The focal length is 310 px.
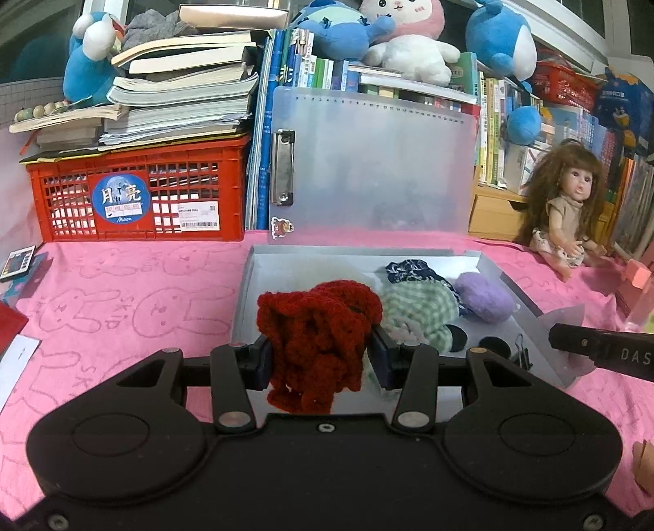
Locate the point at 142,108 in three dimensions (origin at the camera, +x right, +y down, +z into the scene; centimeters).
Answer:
(-23.9, -19.5, 31.1)

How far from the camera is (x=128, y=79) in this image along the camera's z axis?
0.285 metres

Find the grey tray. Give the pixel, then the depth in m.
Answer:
(261, 261), 0.339 m

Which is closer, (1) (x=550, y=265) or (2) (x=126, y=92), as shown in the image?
(2) (x=126, y=92)

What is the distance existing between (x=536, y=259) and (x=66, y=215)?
80.9 cm

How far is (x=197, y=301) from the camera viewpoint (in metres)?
0.293

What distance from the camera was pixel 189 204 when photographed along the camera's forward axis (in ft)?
1.277

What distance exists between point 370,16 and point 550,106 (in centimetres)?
44.9

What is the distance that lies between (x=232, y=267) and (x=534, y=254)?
0.509m

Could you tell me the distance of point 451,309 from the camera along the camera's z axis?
0.222m

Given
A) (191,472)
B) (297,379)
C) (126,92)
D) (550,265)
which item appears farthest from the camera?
(550,265)

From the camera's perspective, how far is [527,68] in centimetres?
43.8

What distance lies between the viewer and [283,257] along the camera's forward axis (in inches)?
13.55

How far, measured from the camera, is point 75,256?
334mm

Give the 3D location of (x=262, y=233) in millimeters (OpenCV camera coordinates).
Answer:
(-93, -36, 444)

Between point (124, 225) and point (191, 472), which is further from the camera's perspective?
point (124, 225)

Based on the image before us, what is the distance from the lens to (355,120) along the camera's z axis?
0.387m

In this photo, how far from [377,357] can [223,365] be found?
58mm
